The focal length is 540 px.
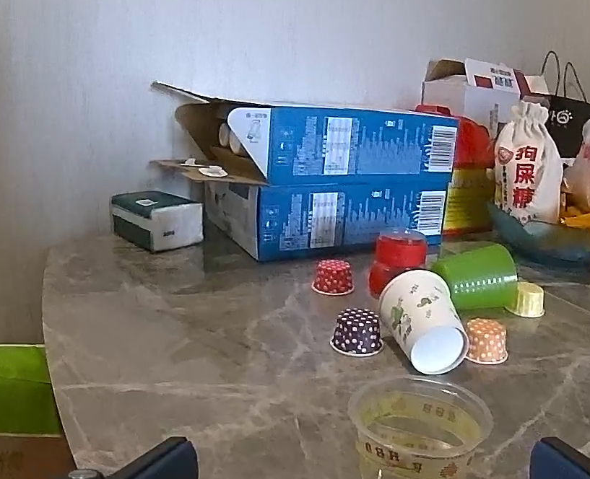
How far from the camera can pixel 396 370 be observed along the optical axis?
451 mm

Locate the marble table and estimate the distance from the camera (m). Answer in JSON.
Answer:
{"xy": [188, 357], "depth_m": 0.467}

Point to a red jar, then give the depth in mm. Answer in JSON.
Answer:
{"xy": [398, 256], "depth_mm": 588}

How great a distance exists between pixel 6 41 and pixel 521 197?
2.643 ft

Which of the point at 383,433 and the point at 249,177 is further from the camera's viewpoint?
the point at 249,177

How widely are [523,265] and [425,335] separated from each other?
1.306ft

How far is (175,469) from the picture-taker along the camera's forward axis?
120mm

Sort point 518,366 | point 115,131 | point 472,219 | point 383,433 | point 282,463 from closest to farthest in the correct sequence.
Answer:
point 383,433 < point 282,463 < point 518,366 < point 115,131 < point 472,219

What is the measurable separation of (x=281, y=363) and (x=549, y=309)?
34.5 centimetres

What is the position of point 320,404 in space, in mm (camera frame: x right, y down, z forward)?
(18, 126, 400)

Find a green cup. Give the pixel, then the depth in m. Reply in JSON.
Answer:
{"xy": [474, 278], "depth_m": 0.555}

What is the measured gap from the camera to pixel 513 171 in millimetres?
746

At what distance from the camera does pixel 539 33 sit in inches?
46.07

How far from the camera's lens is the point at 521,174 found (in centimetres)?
73.5

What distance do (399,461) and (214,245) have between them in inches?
22.62

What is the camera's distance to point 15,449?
469 mm

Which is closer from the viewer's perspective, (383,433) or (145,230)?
(383,433)

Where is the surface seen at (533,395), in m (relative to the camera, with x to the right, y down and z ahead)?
(0.199, 0.128, 0.407)

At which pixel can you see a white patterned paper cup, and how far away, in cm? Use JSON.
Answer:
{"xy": [425, 321], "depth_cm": 43.2}

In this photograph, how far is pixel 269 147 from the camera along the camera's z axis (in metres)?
0.668

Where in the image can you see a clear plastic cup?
[414,462]

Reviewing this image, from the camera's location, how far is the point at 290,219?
714 millimetres
